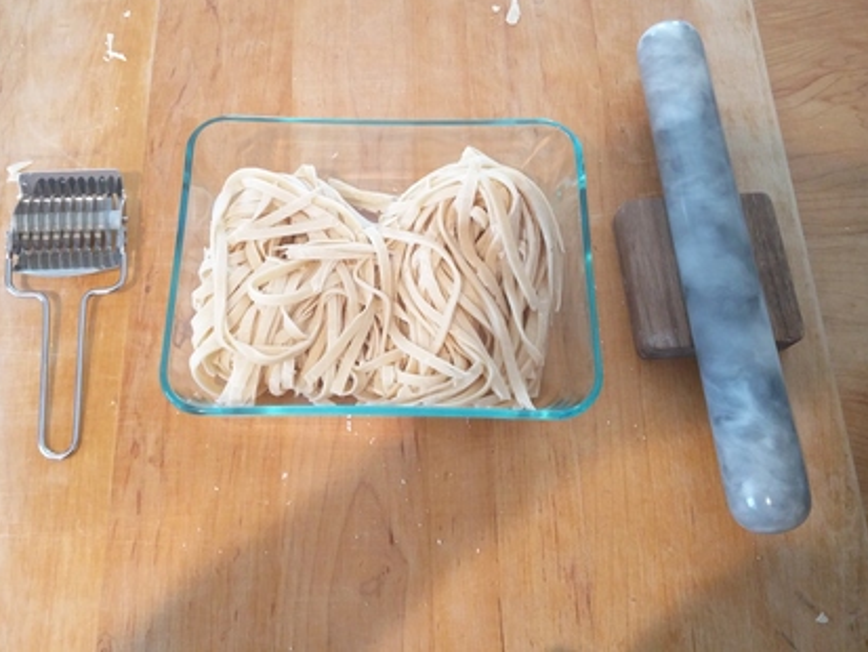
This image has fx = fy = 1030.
> Between the two, the pasta cutter and the rectangular glass dish at <391, 175>, which is the larger?
I'd go with the rectangular glass dish.
> Quick check: the marble rolling pin at <724, 287> wider than 0.7 in? Reply YES or NO.
YES
> What's the depth of the pasta cutter handle at <45, 358> in this frame? A rough figure will do.
Maybe 25 in.
